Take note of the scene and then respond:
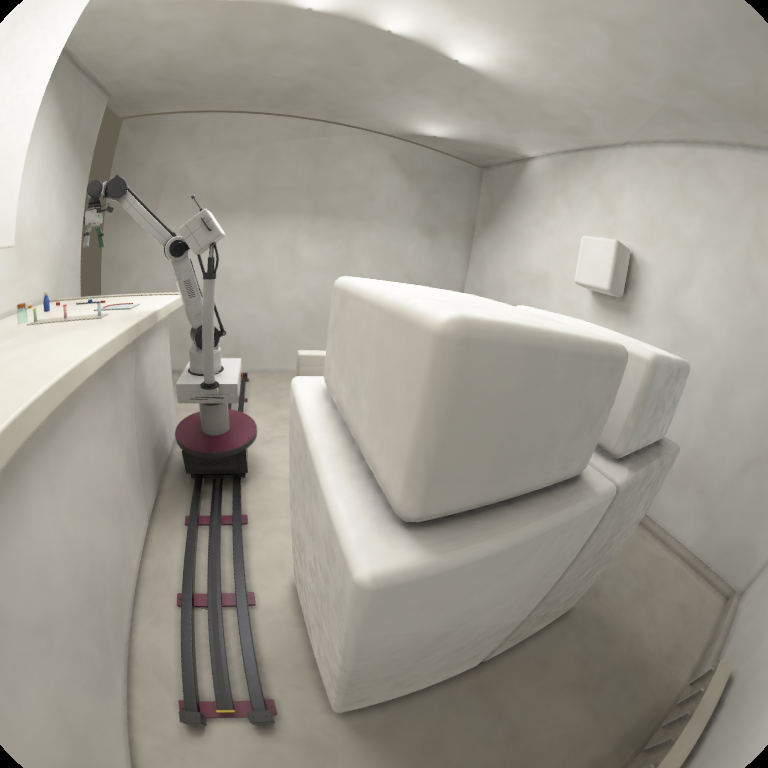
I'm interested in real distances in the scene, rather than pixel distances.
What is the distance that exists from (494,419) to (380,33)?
206.8cm

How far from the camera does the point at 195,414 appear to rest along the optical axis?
164.3cm

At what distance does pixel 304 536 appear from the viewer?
644 millimetres

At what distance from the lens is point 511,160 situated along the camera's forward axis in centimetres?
253.1

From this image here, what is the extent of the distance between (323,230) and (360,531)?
2.964 metres

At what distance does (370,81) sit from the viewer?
1.528 metres

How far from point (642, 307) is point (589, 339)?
195.1cm

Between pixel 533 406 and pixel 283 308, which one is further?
pixel 283 308

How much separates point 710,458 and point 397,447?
2.094 m

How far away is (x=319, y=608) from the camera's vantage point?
53.8 cm

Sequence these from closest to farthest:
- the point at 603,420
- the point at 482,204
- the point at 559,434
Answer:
the point at 559,434 < the point at 603,420 < the point at 482,204

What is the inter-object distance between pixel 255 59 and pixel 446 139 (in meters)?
1.921

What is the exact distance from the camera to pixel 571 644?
0.828 m

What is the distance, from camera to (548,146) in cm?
196.3

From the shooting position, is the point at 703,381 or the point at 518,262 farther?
the point at 518,262

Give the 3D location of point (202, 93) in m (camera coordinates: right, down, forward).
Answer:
(-1.468, -2.349, 1.488)

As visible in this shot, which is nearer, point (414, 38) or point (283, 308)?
point (414, 38)

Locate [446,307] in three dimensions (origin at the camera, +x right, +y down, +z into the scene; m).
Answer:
(0.063, -0.077, 0.311)

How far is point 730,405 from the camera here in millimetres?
1024

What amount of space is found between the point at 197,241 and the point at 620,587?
8.214 feet

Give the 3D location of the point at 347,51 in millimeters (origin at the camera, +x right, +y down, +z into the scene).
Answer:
(-223, -2029, 1164)

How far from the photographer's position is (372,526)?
360mm

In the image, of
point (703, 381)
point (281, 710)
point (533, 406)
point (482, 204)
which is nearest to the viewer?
point (533, 406)
